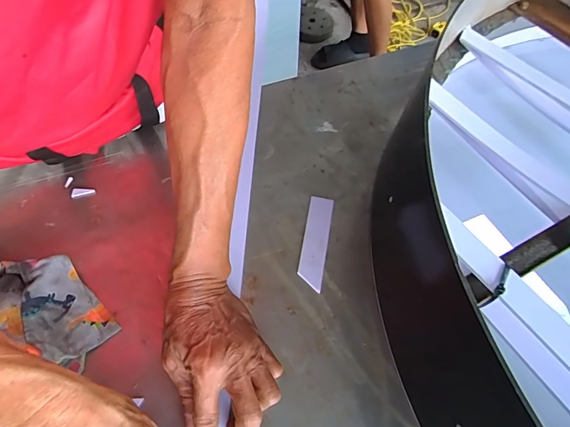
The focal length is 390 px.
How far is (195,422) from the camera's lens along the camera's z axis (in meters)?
0.31

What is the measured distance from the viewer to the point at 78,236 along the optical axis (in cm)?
42.1

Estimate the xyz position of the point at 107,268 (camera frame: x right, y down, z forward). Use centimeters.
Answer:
(-19.3, 5.9, 40.4)

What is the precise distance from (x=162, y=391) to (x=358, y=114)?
16.81 inches

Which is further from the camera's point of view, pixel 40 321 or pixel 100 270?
pixel 100 270

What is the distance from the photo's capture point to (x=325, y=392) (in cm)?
36.2

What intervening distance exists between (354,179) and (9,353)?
1.279 feet

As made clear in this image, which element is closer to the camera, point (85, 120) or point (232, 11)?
point (232, 11)

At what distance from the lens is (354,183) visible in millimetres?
488

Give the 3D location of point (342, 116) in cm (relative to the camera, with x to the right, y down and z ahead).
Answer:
(7.9, -13.7, 55.9)

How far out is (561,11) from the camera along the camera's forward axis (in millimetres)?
538

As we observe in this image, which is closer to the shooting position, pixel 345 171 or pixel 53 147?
pixel 53 147

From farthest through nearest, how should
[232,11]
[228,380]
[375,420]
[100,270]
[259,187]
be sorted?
[259,187] > [100,270] > [375,420] > [228,380] > [232,11]

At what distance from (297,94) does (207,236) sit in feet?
1.02

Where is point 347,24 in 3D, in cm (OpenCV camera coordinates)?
(29.6, -91.9, 193.2)

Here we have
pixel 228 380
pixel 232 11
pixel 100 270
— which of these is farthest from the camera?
pixel 100 270

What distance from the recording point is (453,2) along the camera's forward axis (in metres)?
2.00

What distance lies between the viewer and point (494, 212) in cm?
52.8

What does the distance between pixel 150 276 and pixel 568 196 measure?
40.7 centimetres

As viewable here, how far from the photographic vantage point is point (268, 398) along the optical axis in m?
0.32

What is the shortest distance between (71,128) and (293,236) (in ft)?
0.84

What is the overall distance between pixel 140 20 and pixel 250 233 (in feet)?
0.78

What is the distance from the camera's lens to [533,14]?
54.7 cm
